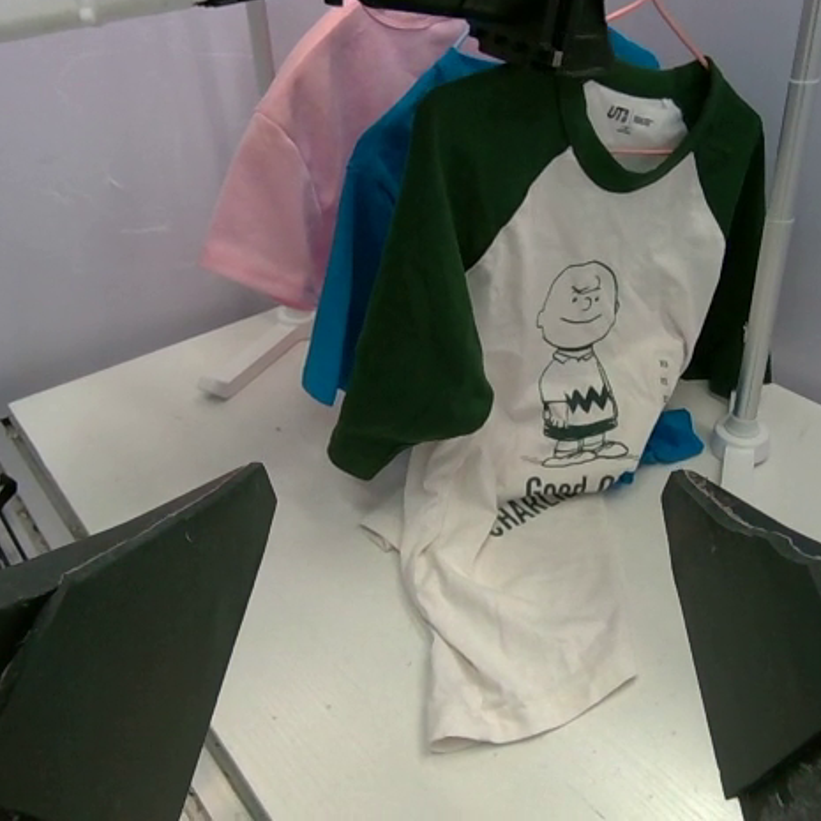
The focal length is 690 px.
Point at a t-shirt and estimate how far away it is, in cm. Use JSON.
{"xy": [555, 281], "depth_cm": 60.4}
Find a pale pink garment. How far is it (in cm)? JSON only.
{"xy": [362, 57], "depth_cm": 57.2}
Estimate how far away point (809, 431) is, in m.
0.770
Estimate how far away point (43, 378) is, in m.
0.835
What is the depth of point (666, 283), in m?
0.663
